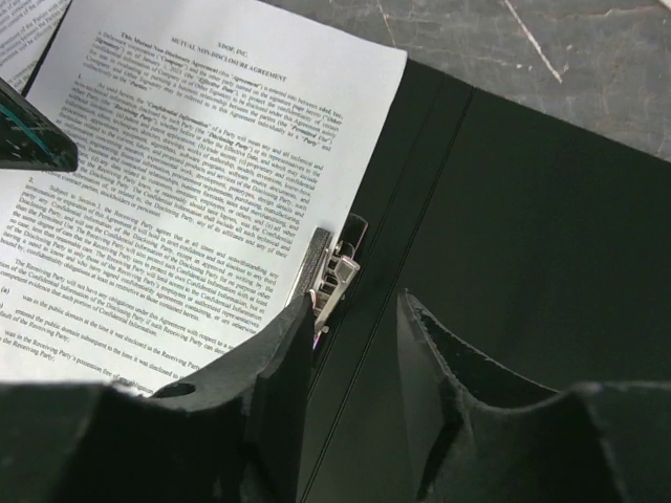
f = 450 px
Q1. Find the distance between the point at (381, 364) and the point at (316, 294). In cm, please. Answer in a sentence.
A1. From the point at (381, 364) to the point at (316, 294) it is 5.5cm.

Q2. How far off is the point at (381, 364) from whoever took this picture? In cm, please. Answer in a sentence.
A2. In this image, the depth of the point at (381, 364) is roughly 26.0cm.

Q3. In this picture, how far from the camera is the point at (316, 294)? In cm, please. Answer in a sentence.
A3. The camera sees the point at (316, 294) at a depth of 26.3cm.

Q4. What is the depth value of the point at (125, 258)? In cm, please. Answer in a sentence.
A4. The camera sees the point at (125, 258) at a depth of 27.5cm.

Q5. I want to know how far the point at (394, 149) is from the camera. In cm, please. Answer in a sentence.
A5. The z-distance from the camera to the point at (394, 149) is 27.3cm.

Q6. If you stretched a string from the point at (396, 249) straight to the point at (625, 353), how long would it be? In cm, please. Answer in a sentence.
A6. Between the point at (396, 249) and the point at (625, 353), the distance is 14.7cm.

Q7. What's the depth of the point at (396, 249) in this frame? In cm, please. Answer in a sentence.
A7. The camera sees the point at (396, 249) at a depth of 26.7cm.

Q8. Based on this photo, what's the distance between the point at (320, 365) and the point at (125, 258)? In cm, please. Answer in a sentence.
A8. In the real scene, the point at (320, 365) and the point at (125, 258) are separated by 13.2cm, point to point.

